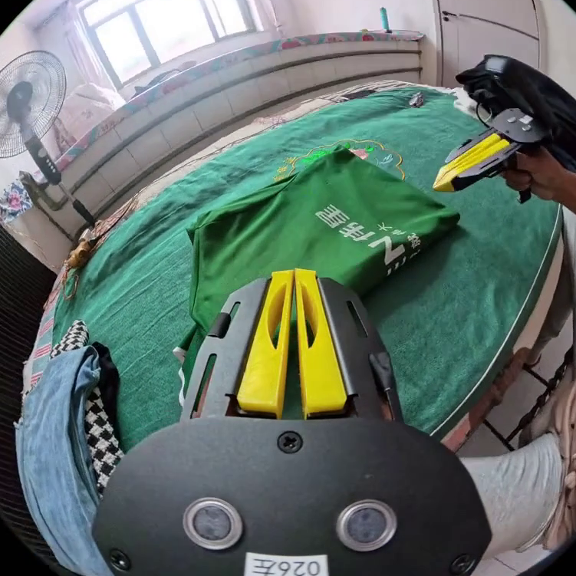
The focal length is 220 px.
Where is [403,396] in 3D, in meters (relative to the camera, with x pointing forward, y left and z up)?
(0.152, -0.095, -0.092)

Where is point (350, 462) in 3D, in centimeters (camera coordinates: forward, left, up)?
(4.3, -1.5, -4.4)

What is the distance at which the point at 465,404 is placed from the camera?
131 millimetres

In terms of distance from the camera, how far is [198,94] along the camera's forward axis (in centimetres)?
90.5

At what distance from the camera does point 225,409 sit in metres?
0.061

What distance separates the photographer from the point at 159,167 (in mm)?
1116

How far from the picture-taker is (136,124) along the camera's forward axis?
0.848m

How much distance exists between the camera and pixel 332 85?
121.5 cm

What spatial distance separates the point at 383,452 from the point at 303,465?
0.069ft

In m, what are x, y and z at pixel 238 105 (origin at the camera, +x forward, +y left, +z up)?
(1.074, 0.338, 1.171)

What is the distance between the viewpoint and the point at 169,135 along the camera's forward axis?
1.004 m

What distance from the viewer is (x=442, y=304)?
0.591 feet

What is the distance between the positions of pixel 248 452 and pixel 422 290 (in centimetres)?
20.9

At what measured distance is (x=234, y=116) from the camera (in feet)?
3.667

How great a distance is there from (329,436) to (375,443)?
0.50 inches
